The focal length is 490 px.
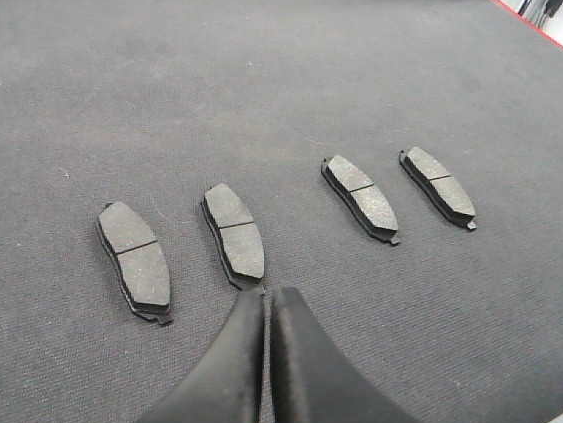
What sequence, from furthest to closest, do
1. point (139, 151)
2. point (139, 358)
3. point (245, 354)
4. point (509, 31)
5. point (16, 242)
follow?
point (509, 31) → point (139, 151) → point (16, 242) → point (139, 358) → point (245, 354)

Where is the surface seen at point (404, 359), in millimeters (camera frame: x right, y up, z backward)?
(91, -110, -375)

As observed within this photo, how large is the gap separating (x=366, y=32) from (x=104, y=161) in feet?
1.573

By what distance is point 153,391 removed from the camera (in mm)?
314

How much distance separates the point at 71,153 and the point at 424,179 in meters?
0.343

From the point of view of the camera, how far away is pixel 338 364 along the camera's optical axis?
0.286 feet

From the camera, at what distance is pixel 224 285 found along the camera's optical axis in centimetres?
38.0

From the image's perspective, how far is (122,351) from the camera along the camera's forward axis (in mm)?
326

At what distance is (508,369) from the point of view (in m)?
0.394

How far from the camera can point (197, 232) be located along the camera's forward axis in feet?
1.336

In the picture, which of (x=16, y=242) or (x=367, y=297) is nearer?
(x=16, y=242)

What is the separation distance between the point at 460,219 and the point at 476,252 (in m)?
0.036

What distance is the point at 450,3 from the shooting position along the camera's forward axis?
0.918 meters

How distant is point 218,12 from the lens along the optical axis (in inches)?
26.77

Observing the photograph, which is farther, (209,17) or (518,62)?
(518,62)

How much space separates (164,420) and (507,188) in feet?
1.815

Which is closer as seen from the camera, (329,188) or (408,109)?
(329,188)

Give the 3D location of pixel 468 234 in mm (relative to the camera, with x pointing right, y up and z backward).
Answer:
(180, -22, -486)

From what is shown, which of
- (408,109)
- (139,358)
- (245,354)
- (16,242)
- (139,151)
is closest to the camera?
(245,354)

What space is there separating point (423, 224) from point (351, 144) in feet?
0.396

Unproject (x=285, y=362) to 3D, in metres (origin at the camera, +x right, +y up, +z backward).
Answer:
(0.001, -0.027, -0.089)

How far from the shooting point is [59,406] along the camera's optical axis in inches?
11.61

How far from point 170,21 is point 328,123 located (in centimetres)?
25.7
